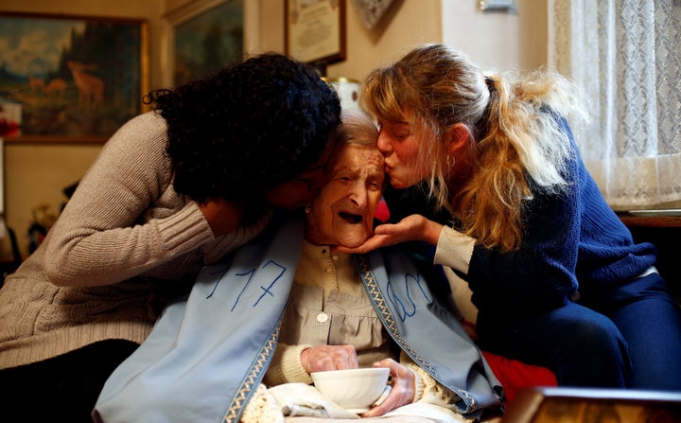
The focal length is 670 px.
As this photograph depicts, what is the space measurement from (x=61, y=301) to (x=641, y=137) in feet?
5.68

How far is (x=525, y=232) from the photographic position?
5.28 feet

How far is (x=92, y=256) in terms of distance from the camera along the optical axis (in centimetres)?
139

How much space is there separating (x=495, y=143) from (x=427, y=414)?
2.21ft

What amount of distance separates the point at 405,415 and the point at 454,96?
741 mm

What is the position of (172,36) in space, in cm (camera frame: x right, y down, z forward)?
(-121, -126, 484)

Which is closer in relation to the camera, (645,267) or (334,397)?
(334,397)

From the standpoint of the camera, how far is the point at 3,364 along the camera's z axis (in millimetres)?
1500

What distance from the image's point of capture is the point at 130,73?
489 centimetres

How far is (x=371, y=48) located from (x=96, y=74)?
8.36 ft

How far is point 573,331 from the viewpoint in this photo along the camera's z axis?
61.0 inches

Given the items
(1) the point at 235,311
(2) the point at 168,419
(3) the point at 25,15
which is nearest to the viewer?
(2) the point at 168,419

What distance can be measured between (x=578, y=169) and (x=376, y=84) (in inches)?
21.6

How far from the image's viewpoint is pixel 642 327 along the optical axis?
5.42 feet

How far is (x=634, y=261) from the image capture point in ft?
5.82

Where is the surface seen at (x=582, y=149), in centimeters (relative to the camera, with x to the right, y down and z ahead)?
(83, -21, 230)

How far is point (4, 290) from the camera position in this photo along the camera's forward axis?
5.30 ft

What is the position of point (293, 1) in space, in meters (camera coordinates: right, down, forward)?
(-0.26, -1.15, 3.68)

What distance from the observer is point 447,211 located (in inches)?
72.6

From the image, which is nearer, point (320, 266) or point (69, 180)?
point (320, 266)

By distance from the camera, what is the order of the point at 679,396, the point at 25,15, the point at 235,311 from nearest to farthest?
the point at 679,396 < the point at 235,311 < the point at 25,15

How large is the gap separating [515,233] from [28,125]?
4.05m

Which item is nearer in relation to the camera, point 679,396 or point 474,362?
point 679,396
